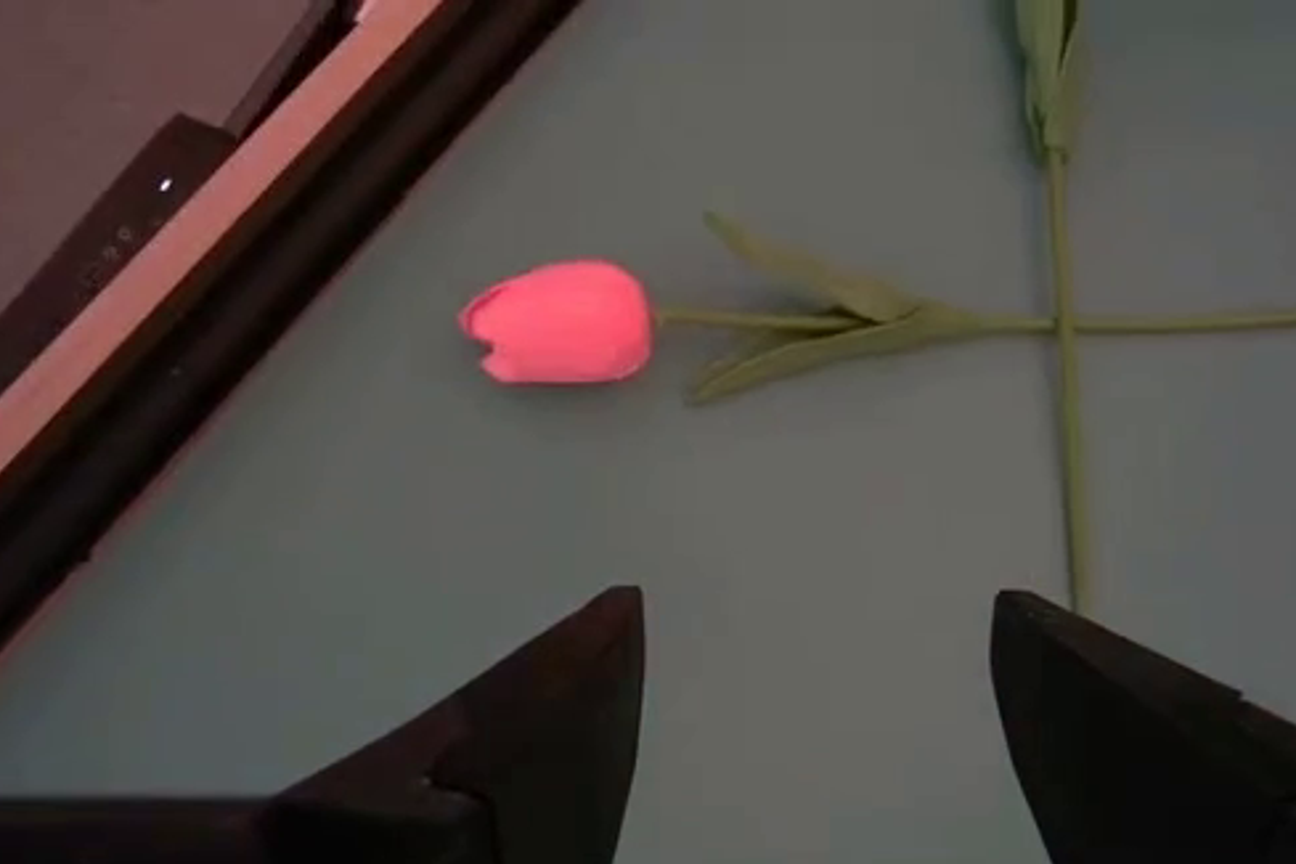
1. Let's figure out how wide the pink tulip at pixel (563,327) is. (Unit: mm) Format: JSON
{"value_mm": 32}
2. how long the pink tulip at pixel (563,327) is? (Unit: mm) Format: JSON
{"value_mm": 52}
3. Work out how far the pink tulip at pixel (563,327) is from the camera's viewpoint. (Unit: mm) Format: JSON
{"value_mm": 230}
